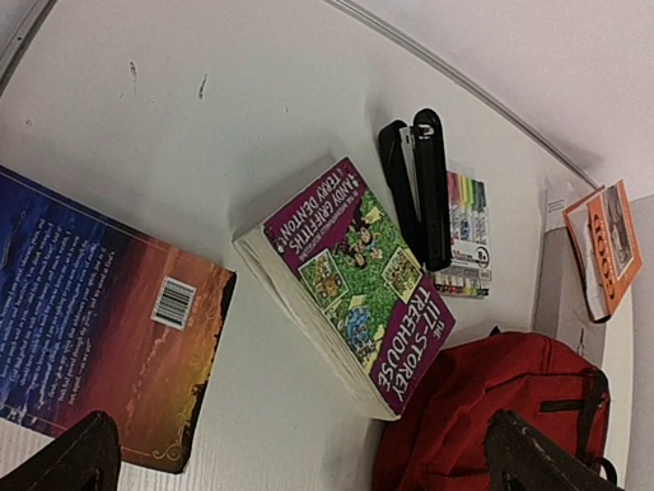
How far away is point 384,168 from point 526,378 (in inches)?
10.57

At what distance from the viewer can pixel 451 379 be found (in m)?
0.374

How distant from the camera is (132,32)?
315 mm

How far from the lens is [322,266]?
33.2 cm

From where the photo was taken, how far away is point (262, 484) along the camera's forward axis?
0.990 ft

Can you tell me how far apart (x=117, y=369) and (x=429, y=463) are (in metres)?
0.253

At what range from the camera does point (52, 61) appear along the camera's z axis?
0.272 meters

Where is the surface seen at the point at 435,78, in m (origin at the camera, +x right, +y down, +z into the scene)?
(0.146, -0.219, 0.531)

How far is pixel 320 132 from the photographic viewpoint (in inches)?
15.79

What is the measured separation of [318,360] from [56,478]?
295mm

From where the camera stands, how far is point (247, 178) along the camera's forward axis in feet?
1.147

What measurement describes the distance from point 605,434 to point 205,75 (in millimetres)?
674

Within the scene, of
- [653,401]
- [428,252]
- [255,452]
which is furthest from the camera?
[653,401]

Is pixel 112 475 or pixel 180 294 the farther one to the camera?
pixel 180 294

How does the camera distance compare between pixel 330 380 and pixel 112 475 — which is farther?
pixel 330 380

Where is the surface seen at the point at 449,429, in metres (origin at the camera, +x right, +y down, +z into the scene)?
(0.104, 0.156, 0.336)

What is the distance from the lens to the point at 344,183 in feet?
1.220

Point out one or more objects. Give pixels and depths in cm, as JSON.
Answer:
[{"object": "black stapler", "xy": [417, 182], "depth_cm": 40.3}, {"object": "blue book", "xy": [51, 303], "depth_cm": 22.6}, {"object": "purple book", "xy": [356, 290], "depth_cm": 35.2}, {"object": "marker pack", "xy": [467, 233], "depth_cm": 47.6}]
